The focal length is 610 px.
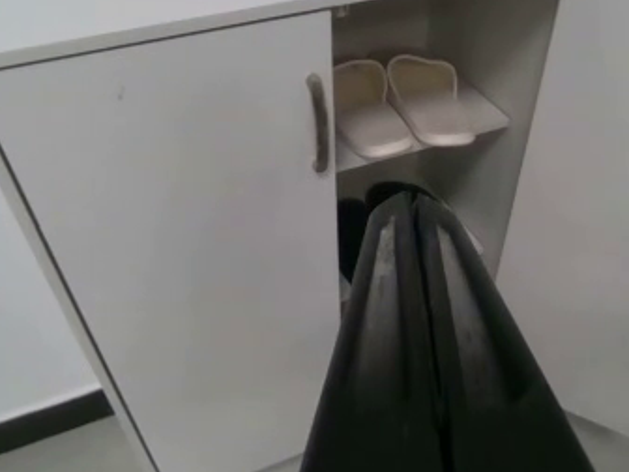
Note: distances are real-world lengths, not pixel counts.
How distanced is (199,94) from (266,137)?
6.4 centimetres

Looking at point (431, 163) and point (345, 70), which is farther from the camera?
point (431, 163)

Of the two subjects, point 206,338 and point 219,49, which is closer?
point 219,49

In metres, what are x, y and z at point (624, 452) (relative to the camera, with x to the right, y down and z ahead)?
(0.489, 0.341, 0.929)

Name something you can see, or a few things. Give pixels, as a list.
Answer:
- black slippers (351,244)

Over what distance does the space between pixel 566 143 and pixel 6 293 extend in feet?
2.247

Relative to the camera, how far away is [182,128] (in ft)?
1.429

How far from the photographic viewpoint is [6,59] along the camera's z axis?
365 mm

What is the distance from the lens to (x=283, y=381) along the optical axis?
2.230 feet

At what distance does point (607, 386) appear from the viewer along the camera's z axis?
749 mm

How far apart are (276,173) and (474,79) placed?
0.324m

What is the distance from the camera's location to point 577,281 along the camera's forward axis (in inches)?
26.43

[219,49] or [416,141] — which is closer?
[219,49]

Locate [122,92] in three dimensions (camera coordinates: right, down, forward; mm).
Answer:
(-121, -91, 404)

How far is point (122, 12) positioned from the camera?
15.47 inches

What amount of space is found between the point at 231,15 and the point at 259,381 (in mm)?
395

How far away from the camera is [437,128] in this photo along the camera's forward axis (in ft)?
2.030

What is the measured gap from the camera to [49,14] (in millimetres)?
395
